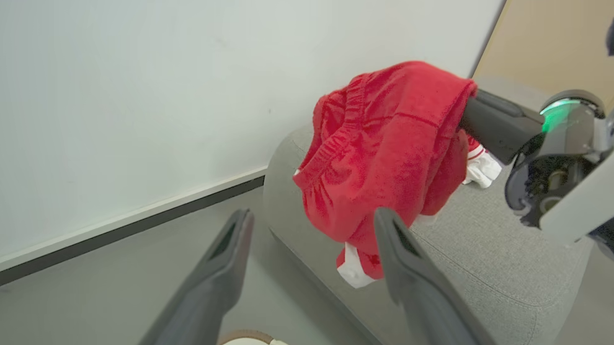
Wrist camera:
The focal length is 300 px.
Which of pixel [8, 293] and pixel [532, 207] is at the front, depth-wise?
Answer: Pixel [532, 207]
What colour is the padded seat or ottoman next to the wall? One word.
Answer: Grey
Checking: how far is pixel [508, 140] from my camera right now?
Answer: 18.9 centimeters
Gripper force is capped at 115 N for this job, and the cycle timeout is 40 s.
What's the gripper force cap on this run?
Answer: The gripper force is capped at 115 N.
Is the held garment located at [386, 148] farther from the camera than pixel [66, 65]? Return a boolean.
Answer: False
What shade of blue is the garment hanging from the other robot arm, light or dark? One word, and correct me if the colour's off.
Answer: Red
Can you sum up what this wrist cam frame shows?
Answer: A robot arm holds up a piece of soft clothing with an elasticated band over a grey padded seat by a pale wall, with the camera's own dark gripper fingers in the foreground.
